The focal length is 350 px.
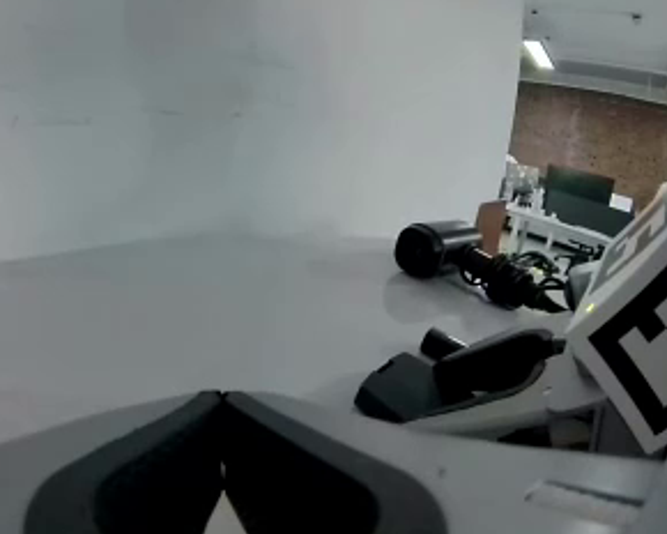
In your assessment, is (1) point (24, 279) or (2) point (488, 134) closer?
(1) point (24, 279)

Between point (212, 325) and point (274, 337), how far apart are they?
5.5cm

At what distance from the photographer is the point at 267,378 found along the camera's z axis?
0.246 m

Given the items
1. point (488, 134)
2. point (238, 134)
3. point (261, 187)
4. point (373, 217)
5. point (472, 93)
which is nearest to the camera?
point (238, 134)

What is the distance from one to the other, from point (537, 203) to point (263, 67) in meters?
3.306

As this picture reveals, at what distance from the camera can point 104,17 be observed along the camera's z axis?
0.869 feet

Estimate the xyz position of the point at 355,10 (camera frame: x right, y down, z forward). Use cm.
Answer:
(6.8, -46.6, 55.8)

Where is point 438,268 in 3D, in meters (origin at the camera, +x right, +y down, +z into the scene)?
(0.135, 0.002, 0.464)

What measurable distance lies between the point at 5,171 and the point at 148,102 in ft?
0.621

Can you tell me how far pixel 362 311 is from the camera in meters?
0.370

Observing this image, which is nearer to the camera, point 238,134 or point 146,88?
point 146,88

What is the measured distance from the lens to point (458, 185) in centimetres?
118.8

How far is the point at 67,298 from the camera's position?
259 millimetres

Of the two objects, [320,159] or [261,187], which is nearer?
[261,187]

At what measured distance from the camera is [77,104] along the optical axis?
0.281 meters

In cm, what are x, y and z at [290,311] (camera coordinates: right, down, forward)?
(-4.0, 4.4, 34.0)

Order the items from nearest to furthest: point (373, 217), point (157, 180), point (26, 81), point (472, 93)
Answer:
1. point (26, 81)
2. point (157, 180)
3. point (373, 217)
4. point (472, 93)

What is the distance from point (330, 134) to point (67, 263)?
48.7 centimetres

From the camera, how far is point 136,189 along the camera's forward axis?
37.6 cm

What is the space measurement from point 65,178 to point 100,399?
0.270 meters

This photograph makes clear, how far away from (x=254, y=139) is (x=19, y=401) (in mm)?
450

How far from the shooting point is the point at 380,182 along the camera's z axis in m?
0.799

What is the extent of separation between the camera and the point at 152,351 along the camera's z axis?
0.776ft
